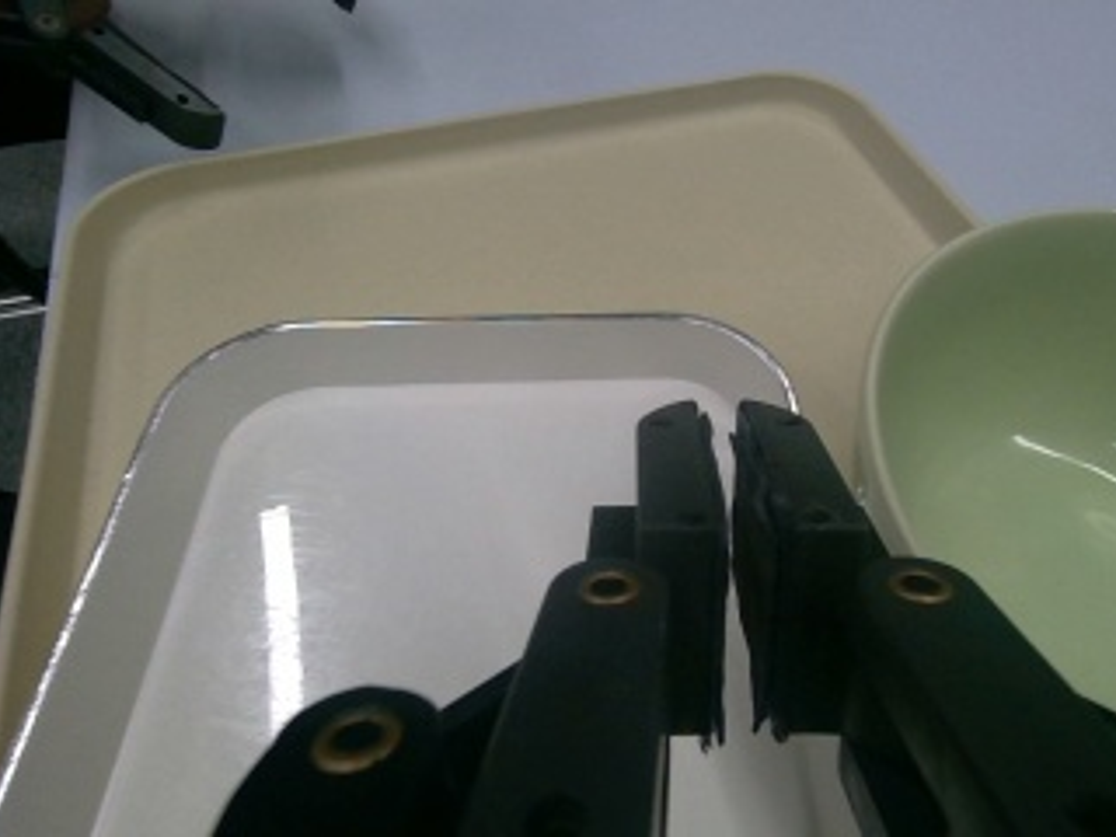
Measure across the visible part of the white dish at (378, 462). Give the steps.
Real size ≈ 17.0 cm
Edge pixels: (44, 682), (709, 321)
Size in the image = √((709 − 44)² + (682 − 321)²) = 757 px
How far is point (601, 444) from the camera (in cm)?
19.6
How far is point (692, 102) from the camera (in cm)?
28.4
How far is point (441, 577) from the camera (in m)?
0.173
